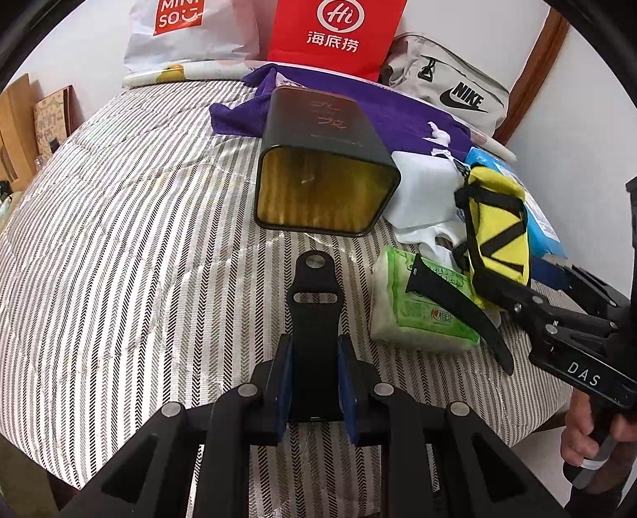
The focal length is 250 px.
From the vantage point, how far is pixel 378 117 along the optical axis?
33.3 centimetres

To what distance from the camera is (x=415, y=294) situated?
5.24 inches

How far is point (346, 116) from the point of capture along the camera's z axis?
0.515 ft

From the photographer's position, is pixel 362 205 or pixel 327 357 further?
pixel 362 205

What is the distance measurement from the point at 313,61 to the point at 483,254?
0.46 meters

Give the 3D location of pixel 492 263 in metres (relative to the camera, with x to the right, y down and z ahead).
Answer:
(0.116, 0.000, 0.139)

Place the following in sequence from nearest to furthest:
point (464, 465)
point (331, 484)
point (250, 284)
1. point (464, 465)
2. point (331, 484)
3. point (250, 284)

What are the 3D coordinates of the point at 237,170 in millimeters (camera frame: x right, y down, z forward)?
(-66, -74, 193)

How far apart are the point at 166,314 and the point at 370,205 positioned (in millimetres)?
136

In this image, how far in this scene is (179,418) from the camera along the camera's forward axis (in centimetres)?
5.6

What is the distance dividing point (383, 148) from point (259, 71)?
0.971 ft

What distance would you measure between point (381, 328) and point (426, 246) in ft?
0.23

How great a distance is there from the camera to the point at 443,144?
1.075 feet

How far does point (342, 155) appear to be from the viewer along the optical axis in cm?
12.3

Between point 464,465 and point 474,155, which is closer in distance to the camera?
point 464,465

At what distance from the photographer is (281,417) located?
0.07 meters

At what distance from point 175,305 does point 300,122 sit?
0.13m

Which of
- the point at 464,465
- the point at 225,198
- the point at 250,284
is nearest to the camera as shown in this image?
the point at 464,465

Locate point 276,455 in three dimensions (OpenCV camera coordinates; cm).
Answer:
(-2.0, 9.1, 9.0)

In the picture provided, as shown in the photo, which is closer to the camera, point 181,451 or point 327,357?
point 181,451

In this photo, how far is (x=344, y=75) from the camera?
34.8 cm

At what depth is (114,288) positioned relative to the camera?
0.368 feet

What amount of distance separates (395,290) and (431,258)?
1.97 inches
